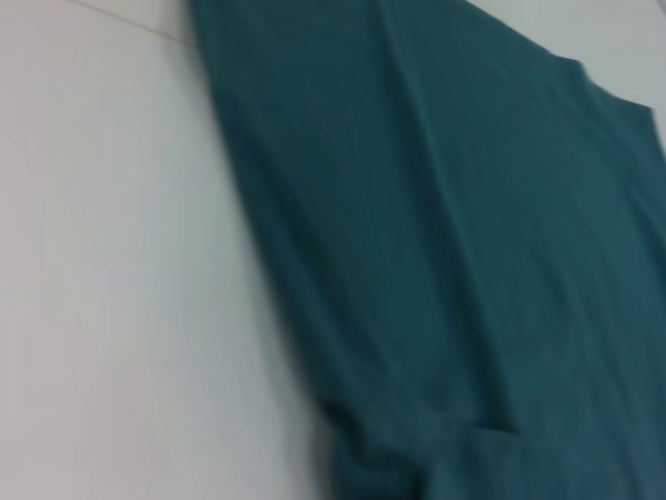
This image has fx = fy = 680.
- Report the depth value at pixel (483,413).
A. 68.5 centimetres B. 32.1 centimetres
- B
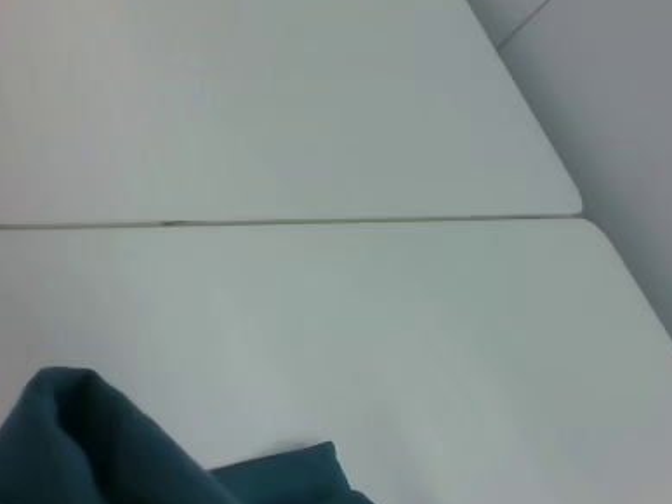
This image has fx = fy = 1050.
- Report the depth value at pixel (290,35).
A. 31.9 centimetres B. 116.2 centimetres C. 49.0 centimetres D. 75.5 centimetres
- D
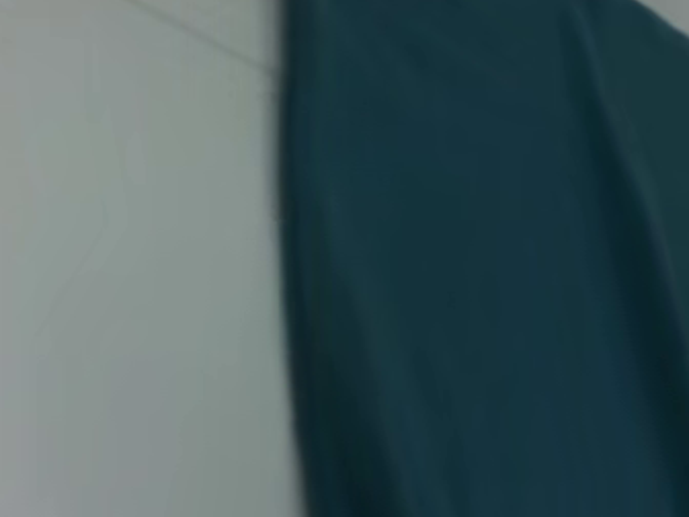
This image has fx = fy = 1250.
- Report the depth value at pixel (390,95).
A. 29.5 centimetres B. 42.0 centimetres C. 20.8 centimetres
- B
